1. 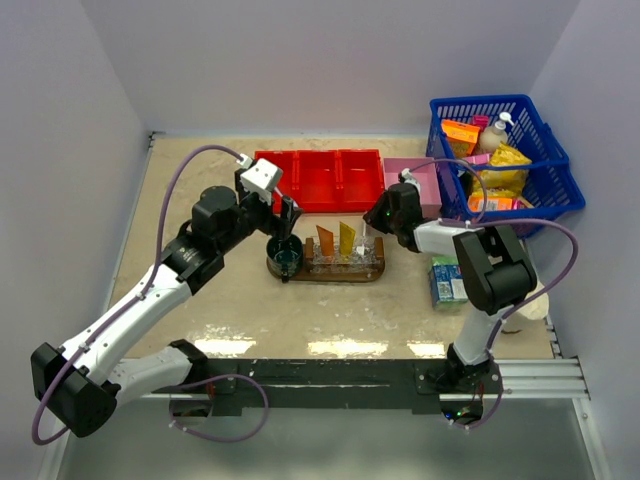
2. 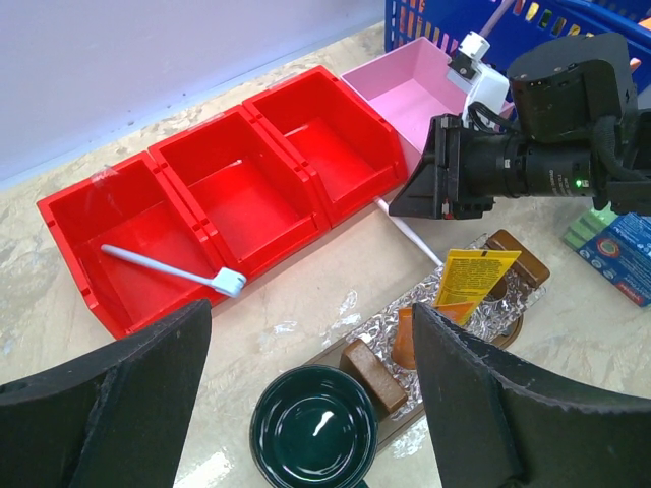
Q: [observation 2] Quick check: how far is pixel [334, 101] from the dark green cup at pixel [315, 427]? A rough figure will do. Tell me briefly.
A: Best guess: 38 centimeters.
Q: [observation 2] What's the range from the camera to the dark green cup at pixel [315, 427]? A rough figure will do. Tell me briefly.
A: Depth: 33 centimeters.
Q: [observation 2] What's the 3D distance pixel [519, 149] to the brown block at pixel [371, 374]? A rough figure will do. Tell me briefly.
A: It comes to 22 centimeters.
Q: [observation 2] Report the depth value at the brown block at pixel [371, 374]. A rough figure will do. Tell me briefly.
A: Somewhere near 30 centimeters.
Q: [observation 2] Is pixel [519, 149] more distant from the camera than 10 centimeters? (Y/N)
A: Y
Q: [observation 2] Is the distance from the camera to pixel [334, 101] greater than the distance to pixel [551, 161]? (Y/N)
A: Y
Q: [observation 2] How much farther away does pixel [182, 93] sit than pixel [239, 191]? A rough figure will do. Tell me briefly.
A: Around 10 centimeters, I think.
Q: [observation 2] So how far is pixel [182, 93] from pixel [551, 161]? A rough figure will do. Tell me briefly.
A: ~52 centimeters
